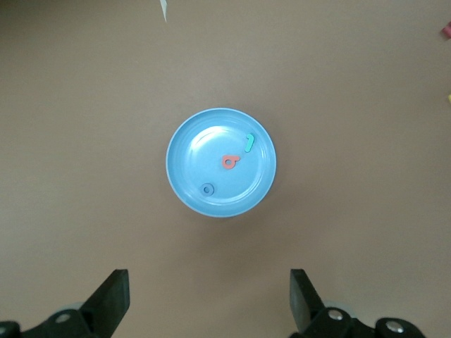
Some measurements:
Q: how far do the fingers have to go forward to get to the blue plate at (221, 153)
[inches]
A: about 13.8 in
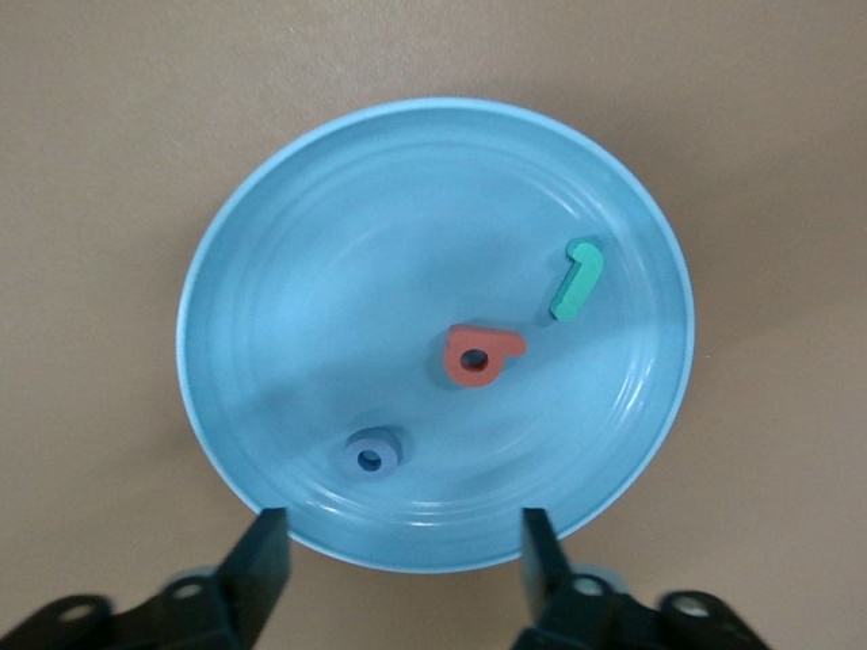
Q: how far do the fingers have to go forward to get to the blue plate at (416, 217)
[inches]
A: about 1.7 in
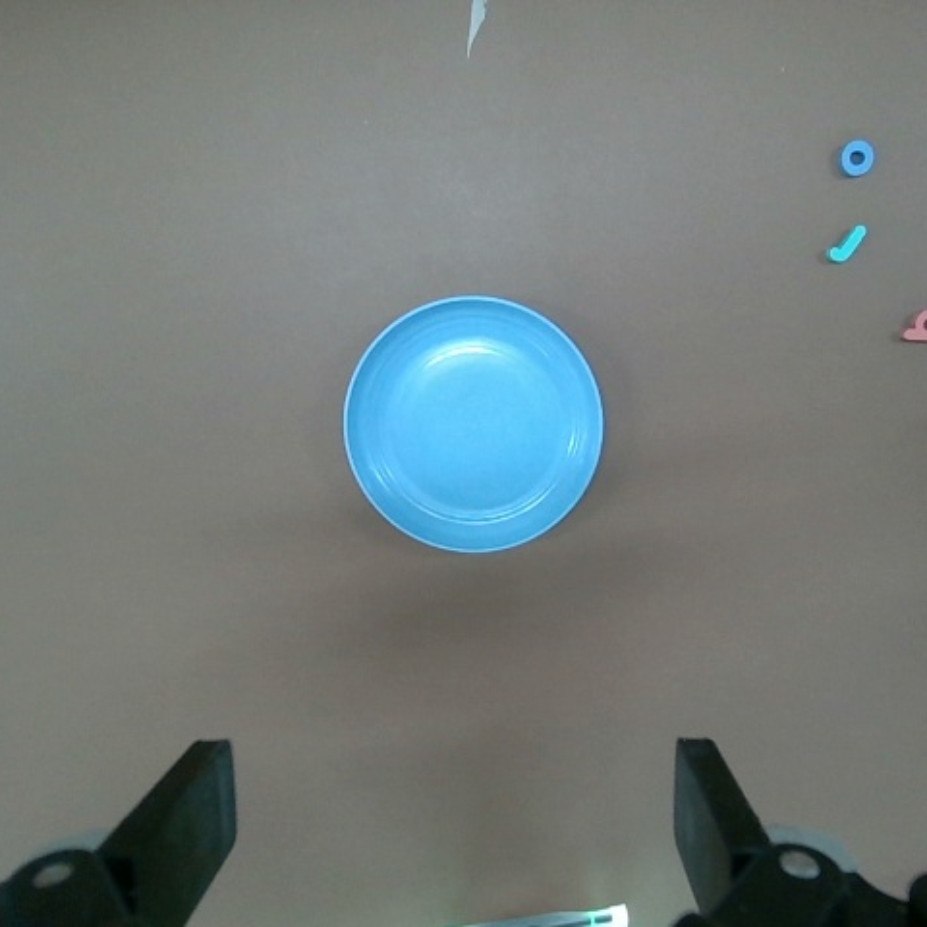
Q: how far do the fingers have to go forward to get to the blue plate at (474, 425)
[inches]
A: about 17.0 in
